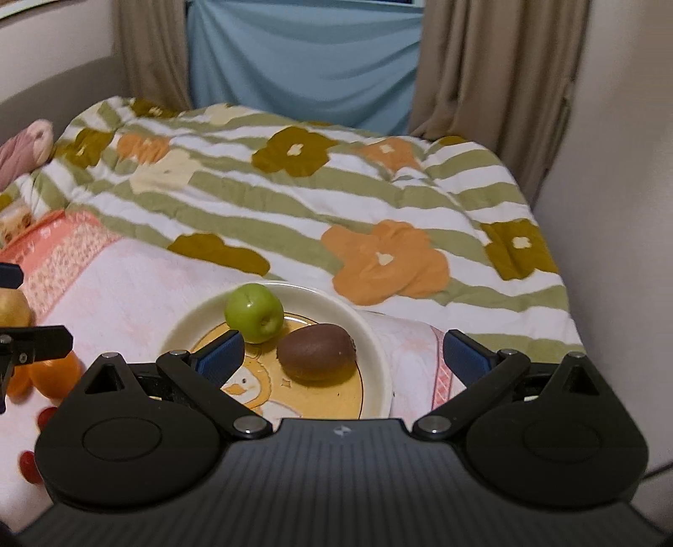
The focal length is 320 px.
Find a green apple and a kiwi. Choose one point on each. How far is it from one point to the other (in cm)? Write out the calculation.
Green apple: at (253, 312), depth ~ 25.5 cm
Kiwi: at (316, 351), depth ~ 24.4 cm
Gap in the image plane ~ 6.1 cm
Depth gap = 25.5 - 24.4 = 1.1 cm
Total distance = sqrt(gap in the image plane**2 + depth gap**2) = sqrt(6.1**2 + 1.1**2) = 6.2 cm
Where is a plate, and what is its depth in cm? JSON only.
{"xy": [378, 361], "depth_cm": 25.0}
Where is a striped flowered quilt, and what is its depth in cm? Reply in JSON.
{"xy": [319, 210], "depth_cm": 75.4}
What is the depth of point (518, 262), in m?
0.659
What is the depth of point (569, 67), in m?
0.778
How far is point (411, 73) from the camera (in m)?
1.171
